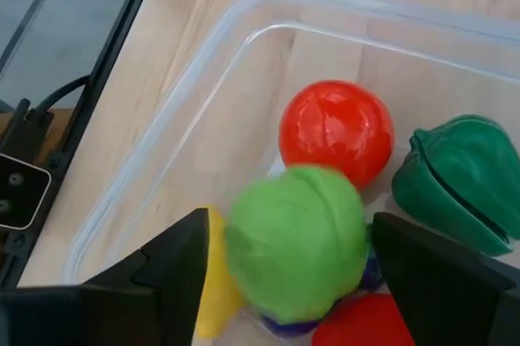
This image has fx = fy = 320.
Suppose the dark green pepper at [465, 182] was the goal and the gripper had been traveling to the right as the camera sees it. Has it overshot or stopped short?
stopped short
Suppose the dark green pepper at [465, 182] is pushed on its right side, camera view. Does it slide toward the light green round fruit at [291, 248]?
yes
